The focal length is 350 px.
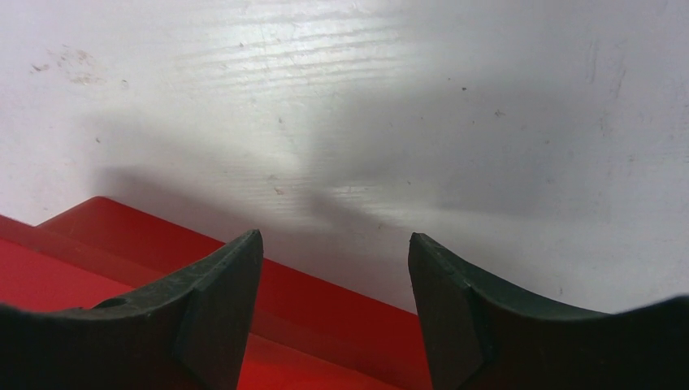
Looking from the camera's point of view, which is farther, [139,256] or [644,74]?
[139,256]

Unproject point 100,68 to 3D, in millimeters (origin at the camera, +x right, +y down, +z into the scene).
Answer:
(-117, -61, 169)

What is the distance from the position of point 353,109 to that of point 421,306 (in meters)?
0.086

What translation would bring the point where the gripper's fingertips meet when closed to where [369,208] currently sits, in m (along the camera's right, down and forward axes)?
(0.016, -0.012, 0.023)

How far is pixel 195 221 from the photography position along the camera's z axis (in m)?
0.195

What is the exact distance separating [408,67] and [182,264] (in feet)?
0.453

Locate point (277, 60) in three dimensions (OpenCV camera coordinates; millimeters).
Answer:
(-28, -58, 151)

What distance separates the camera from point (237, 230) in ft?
0.632

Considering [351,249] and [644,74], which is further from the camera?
[351,249]

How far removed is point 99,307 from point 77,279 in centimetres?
8.8

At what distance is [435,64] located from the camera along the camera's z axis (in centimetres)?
14.0

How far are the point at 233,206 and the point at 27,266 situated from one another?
0.086 metres

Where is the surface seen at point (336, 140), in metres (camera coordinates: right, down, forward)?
(-0.002, -0.025, 0.161)

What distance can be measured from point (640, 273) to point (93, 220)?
0.876ft

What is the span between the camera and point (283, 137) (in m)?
0.166

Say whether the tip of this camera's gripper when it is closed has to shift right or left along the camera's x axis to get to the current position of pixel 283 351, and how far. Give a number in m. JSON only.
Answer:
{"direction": "left", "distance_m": 0.018}

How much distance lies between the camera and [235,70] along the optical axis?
15.7 cm

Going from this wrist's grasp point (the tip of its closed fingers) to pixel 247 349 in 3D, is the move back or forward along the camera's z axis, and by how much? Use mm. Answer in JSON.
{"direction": "back", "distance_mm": 19}

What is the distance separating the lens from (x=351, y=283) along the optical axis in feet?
0.635

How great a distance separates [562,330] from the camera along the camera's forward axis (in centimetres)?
4.8

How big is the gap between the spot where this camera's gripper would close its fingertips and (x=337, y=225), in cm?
3.1

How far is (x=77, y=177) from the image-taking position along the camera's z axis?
20.0cm

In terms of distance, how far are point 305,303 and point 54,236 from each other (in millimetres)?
111

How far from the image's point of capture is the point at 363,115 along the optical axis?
154 millimetres
